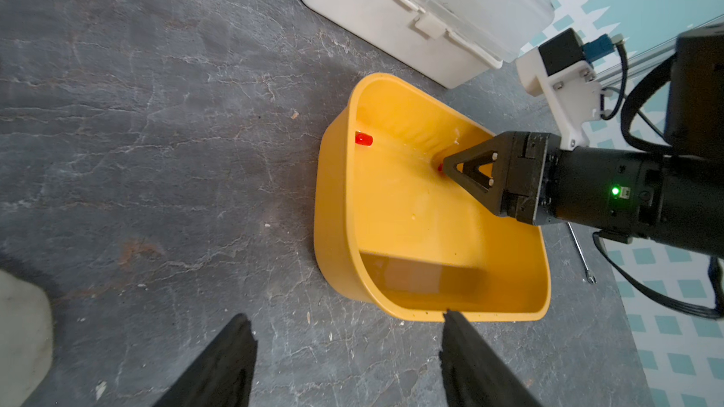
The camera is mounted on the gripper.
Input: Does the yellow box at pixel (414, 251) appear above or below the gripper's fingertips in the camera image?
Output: Above
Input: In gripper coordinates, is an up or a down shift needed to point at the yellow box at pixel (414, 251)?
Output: down
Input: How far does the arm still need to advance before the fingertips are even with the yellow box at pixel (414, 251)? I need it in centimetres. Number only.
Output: 15
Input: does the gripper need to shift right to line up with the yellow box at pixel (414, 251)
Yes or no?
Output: Yes
